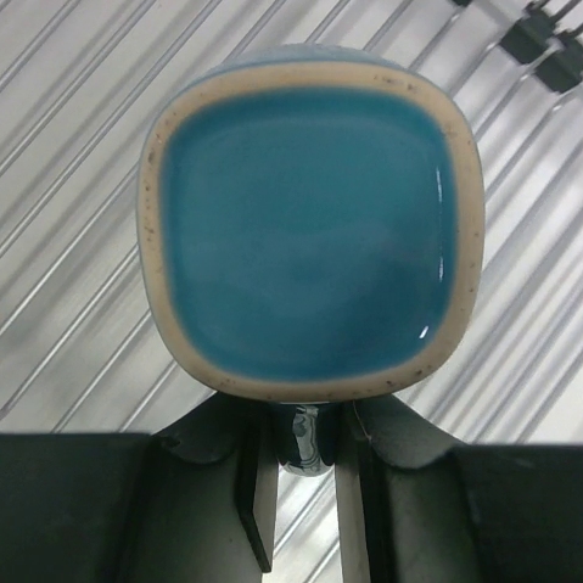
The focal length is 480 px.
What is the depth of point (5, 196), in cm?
25.5
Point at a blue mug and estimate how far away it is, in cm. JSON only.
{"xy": [312, 183], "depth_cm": 7.9}
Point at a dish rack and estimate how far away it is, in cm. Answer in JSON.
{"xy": [35, 100], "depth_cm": 25.6}
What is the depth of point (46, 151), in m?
0.257
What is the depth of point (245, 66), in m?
0.075
